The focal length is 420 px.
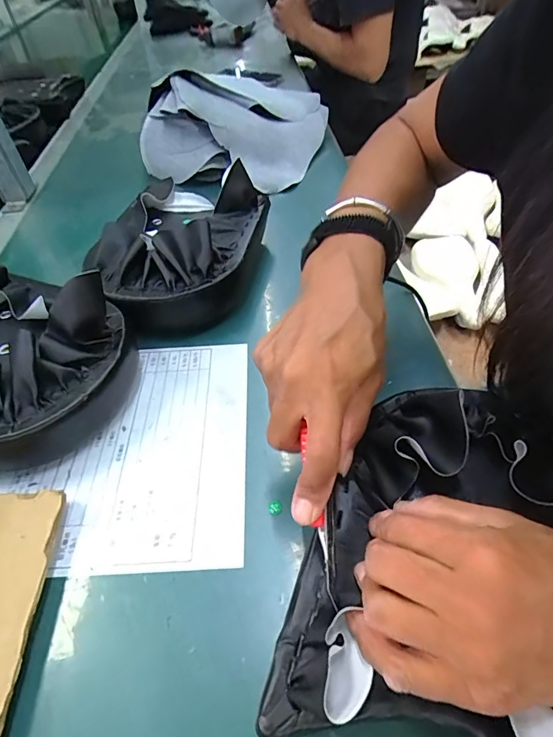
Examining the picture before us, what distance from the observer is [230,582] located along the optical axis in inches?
10.73

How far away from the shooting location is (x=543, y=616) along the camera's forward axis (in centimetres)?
16.0

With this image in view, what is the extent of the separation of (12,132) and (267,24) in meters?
1.162

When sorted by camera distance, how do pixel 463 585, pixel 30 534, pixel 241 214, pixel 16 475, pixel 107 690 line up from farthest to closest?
pixel 241 214 > pixel 16 475 > pixel 30 534 > pixel 107 690 > pixel 463 585

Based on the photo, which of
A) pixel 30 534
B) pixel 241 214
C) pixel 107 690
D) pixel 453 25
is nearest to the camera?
pixel 107 690

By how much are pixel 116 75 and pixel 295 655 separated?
152.0cm

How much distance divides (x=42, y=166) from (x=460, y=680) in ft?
3.028

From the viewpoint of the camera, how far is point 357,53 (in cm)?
96.5

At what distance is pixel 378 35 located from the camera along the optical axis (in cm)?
97.4

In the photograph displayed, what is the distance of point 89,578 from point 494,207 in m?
1.045

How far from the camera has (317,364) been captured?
228 millimetres

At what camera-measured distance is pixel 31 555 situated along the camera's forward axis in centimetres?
27.1

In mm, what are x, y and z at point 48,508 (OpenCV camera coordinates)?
(-156, 96, 289)

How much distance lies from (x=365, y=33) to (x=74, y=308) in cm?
101.8

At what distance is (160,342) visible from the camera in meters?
0.419

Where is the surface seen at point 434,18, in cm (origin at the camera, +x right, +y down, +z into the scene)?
(71.2, -158.2, 191.1)

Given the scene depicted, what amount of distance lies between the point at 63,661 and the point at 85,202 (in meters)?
0.669

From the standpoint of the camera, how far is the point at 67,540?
0.295 m

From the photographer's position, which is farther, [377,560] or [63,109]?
[63,109]

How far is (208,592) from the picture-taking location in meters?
0.269

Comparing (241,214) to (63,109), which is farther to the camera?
(63,109)

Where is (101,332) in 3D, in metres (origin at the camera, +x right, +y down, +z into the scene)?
(-0.141, -0.029, 0.341)

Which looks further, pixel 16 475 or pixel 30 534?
pixel 16 475
